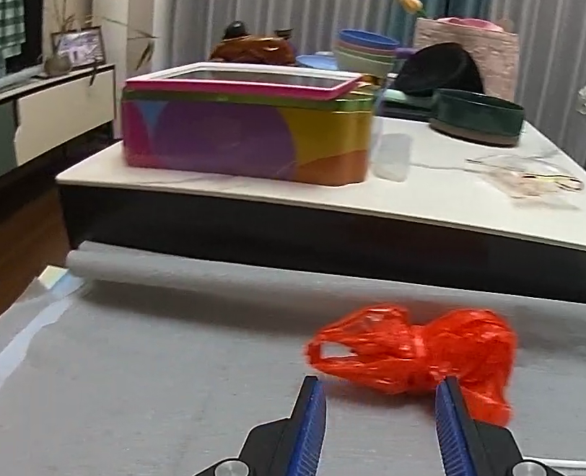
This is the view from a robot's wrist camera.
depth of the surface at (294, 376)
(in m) around 0.313 metres
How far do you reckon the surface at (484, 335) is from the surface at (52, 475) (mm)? around 290 millimetres
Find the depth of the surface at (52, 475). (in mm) around 222 millimetres
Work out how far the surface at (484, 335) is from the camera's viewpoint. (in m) around 0.250 metres
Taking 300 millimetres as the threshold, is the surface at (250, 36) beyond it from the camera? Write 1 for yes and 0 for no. 1
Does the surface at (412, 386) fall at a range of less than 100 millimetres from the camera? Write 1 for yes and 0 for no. 0
